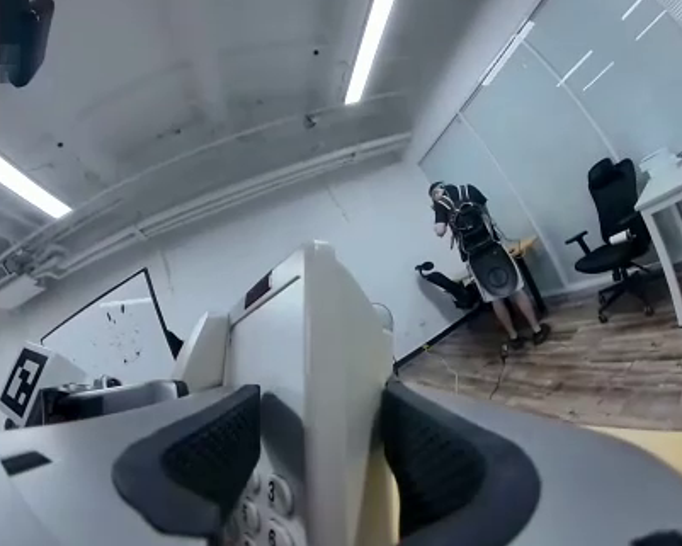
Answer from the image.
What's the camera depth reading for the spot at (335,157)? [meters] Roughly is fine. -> 3.3 metres
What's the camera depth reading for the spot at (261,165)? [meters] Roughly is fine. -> 3.7 metres
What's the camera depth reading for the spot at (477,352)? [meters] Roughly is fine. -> 2.5 metres
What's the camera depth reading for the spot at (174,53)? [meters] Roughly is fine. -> 1.8 metres
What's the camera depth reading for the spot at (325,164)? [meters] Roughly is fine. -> 3.3 metres
